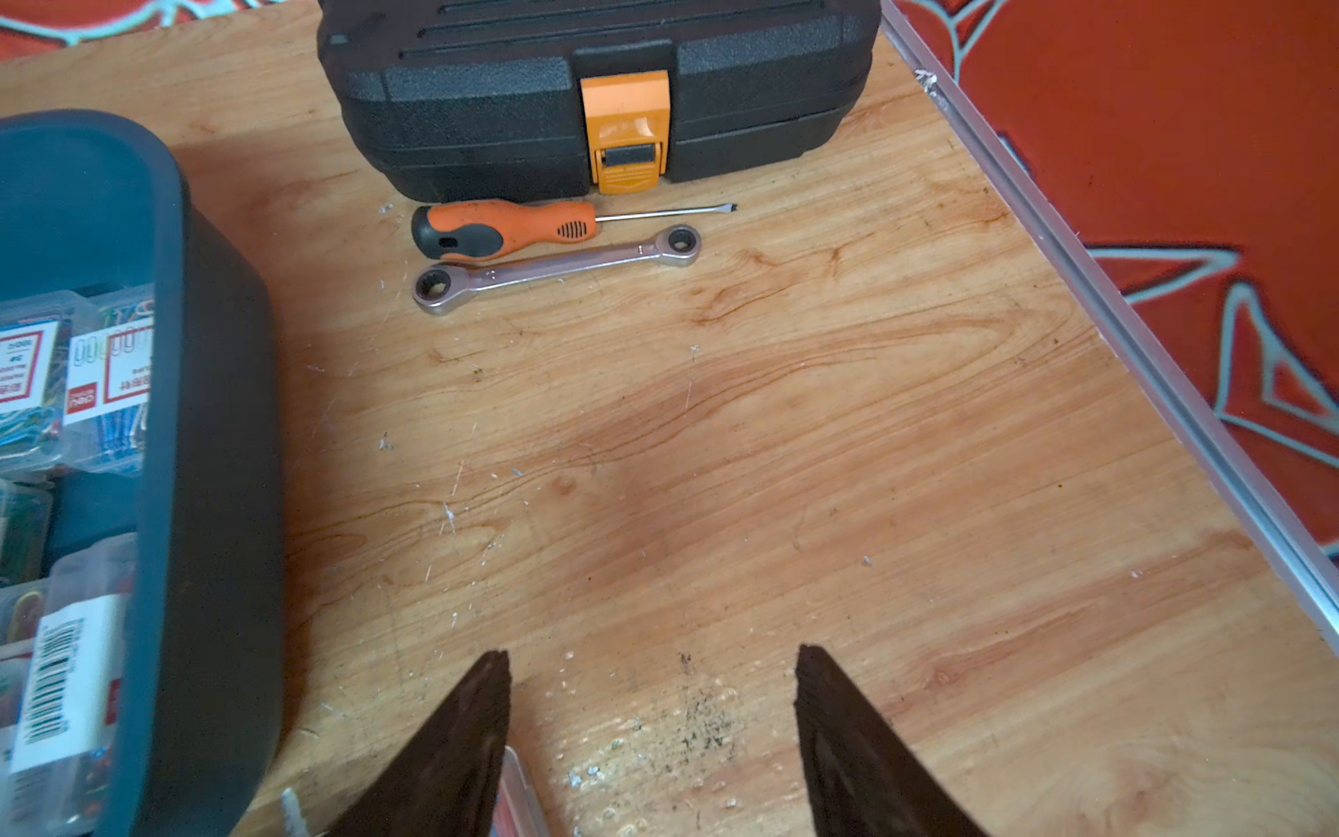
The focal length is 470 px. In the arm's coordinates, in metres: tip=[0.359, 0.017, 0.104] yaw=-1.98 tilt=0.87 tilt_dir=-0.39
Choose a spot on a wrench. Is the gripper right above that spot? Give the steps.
Wrench: at (448, 286)
Where the gripper would land: (661, 652)
Gap right in the picture: about -0.102 m
Gap up in the picture: about 0.144 m
Picture right, in the arm's axes = (cos(yaw), sin(yaw)) = (cos(-1.98), sin(-1.98)) = (-0.398, -0.917)
Picture up, in the arm's axes = (-sin(yaw), cos(yaw)) = (0.917, -0.398)
Move = gap right * picture right + gap up * picture up = -0.102 * (-0.398, -0.917) + 0.144 * (0.917, -0.398) = (0.173, 0.036) m
New position = tip + move = (0.359, 0.017) + (0.173, 0.036) = (0.532, 0.053) m
Length of the move = sqrt(0.173^2 + 0.036^2) = 0.177 m
Lined up (within 0.02 m)? 0.177 >= 0.02, so no
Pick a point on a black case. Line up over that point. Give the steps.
Black case: at (457, 77)
Where the gripper would land: (661, 652)
Gap right in the picture: about -0.082 m
Gap up in the picture: about 0.193 m
Picture right, in the arm's axes = (cos(yaw), sin(yaw)) = (cos(-1.98), sin(-1.98)) = (-0.398, -0.917)
Picture up, in the arm's axes = (-sin(yaw), cos(yaw)) = (0.917, -0.398)
Move = gap right * picture right + gap up * picture up = -0.082 * (-0.398, -0.917) + 0.193 * (0.917, -0.398) = (0.210, -0.002) m
New position = tip + move = (0.359, 0.017) + (0.210, -0.002) = (0.569, 0.015) m
Length of the move = sqrt(0.210^2 + (-0.002)^2) = 0.210 m
Lined up before moving (within 0.02 m)? 0.210 >= 0.02, so no
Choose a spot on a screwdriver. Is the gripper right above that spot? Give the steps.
Screwdriver: at (476, 231)
Where the gripper would land: (661, 652)
Gap right in the picture: about -0.086 m
Gap up in the picture: about 0.162 m
Picture right, in the arm's axes = (cos(yaw), sin(yaw)) = (cos(-1.98), sin(-1.98)) = (-0.398, -0.917)
Picture up, in the arm's axes = (-sin(yaw), cos(yaw)) = (0.917, -0.398)
Move = gap right * picture right + gap up * picture up = -0.086 * (-0.398, -0.917) + 0.162 * (0.917, -0.398) = (0.183, 0.014) m
New position = tip + move = (0.359, 0.017) + (0.183, 0.014) = (0.542, 0.031) m
Length of the move = sqrt(0.183^2 + 0.014^2) = 0.184 m
Lined up (within 0.02 m)? 0.184 >= 0.02, so no
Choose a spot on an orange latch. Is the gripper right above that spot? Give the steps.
Orange latch: at (625, 102)
Where the gripper would land: (661, 652)
Gap right in the picture: about -0.017 m
Gap up in the picture: about 0.197 m
Picture right, in the arm's axes = (cos(yaw), sin(yaw)) = (cos(-1.98), sin(-1.98)) = (-0.398, -0.917)
Picture up, in the arm's axes = (-sin(yaw), cos(yaw)) = (0.917, -0.398)
Move = gap right * picture right + gap up * picture up = -0.017 * (-0.398, -0.917) + 0.197 * (0.917, -0.398) = (0.187, -0.063) m
New position = tip + move = (0.359, 0.017) + (0.187, -0.063) = (0.546, -0.046) m
Length of the move = sqrt(0.187^2 + (-0.063)^2) = 0.197 m
Lined up (within 0.02 m)? 0.197 >= 0.02, so no
